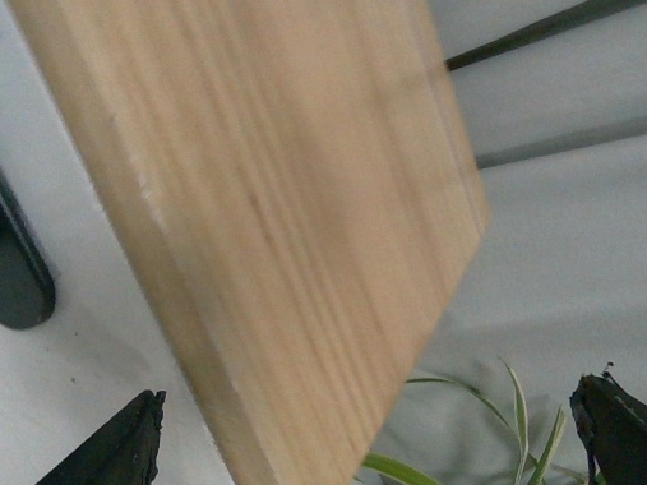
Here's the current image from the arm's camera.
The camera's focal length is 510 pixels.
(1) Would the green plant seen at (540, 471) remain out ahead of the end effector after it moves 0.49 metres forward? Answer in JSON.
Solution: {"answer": false}
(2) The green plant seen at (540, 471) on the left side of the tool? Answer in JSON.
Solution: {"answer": false}
